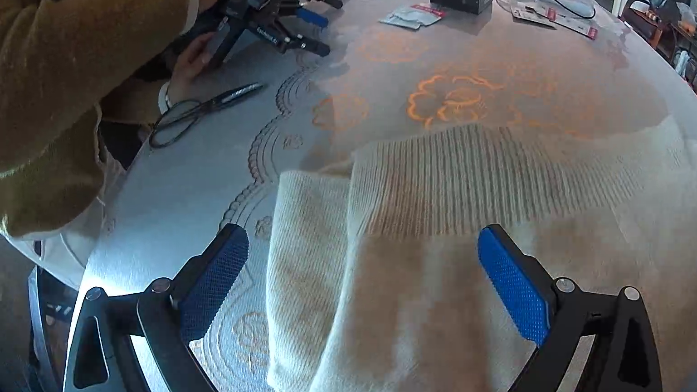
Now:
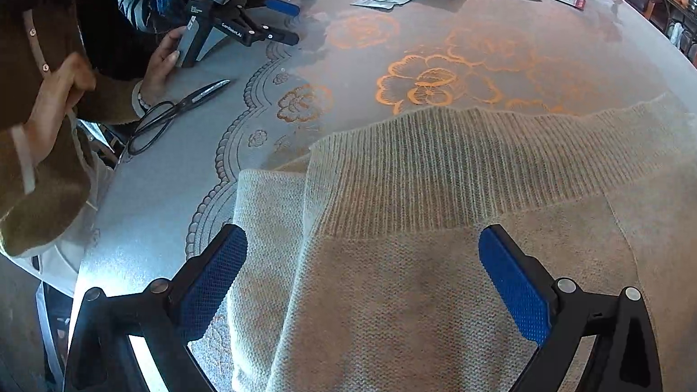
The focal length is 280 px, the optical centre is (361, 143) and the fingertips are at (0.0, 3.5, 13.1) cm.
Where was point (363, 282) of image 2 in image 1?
[406, 279]
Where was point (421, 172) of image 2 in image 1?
[458, 181]
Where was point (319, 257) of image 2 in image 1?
[367, 254]
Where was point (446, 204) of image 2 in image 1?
[481, 210]
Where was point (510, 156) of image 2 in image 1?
[536, 169]
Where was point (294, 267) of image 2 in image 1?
[340, 263]
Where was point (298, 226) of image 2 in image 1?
[342, 226]
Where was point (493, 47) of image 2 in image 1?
[513, 72]
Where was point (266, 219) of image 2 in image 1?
[309, 218]
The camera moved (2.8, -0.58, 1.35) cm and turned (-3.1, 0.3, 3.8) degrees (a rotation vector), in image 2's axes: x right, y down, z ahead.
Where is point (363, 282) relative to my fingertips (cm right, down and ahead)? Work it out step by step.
In image 1: (406, 279)
Lens distortion: too large to triangulate
Depth by eye: about 12.9 cm
Right of the camera: about 0.1 cm
Down from the camera: about 7.0 cm
From the fingertips = (right, down, depth) - fingertips = (0.1, 7.0, 12.9) - (0.0, 3.5, 13.1) = (0.1, 3.5, -0.2) cm
If I closed now, would that point be between the fingertips? no
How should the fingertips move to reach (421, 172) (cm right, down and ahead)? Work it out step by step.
In image 1: (458, 181)
Lens distortion: too large to triangulate
Depth by eye: about 16.1 cm
Right of the camera = (x - centre x) * depth / focal length = (421 - 361) * 16.1 / 280 = 3.5 cm
Down from the camera = (y - centre y) * depth / focal length = (172 - 143) * 16.1 / 280 = 1.7 cm
From the fingertips = (right, down, depth) - fingertips = (3.5, 1.7, 16.1) - (0.0, 3.5, 13.1) = (3.5, -1.8, 3.0) cm
If I closed now, would that point be between the fingertips? no
